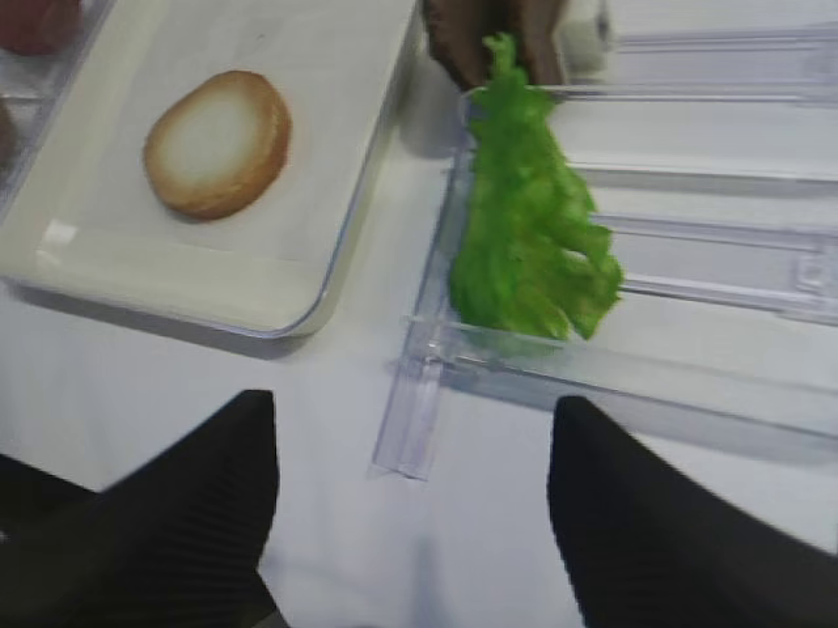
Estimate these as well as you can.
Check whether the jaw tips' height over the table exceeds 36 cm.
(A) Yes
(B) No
(B)
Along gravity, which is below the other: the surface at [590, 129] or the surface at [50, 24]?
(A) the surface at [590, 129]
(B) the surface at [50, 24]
(A)
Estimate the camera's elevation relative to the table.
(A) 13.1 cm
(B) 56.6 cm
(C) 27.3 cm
(C)
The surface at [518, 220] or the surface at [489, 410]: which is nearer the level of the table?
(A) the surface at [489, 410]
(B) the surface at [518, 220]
(A)
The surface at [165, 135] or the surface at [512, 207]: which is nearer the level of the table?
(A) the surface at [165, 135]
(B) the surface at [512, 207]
(A)
